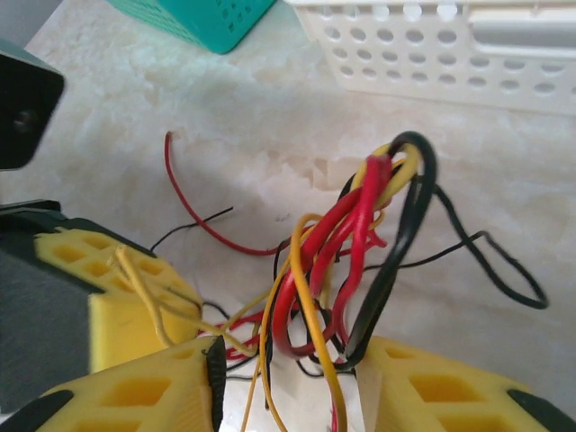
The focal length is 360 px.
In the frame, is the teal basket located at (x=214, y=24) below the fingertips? no
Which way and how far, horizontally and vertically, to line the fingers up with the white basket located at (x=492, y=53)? right by 3.6 in, up by 2.8 in
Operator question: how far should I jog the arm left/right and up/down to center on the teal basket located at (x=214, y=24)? left by 2.2 in, up by 3.5 in
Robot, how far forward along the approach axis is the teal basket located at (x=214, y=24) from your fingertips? about 9.5 in
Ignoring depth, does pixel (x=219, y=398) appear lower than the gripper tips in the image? yes
